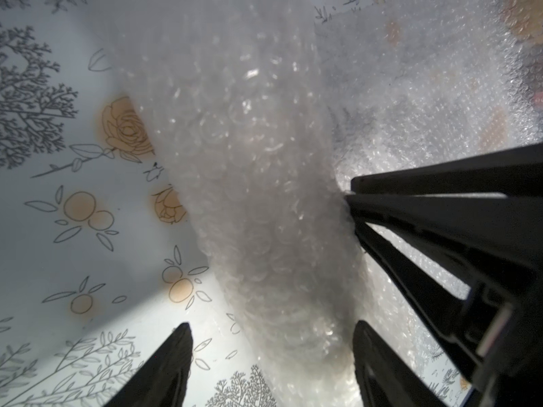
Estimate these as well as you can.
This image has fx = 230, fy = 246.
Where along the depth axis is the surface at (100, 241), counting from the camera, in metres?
0.107 m
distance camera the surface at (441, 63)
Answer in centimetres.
22.9 cm
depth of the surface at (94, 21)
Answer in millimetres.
102 mm
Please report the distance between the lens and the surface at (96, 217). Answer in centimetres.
10.6 cm
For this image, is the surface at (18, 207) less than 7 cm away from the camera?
no
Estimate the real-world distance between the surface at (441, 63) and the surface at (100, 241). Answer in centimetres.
31.4 cm
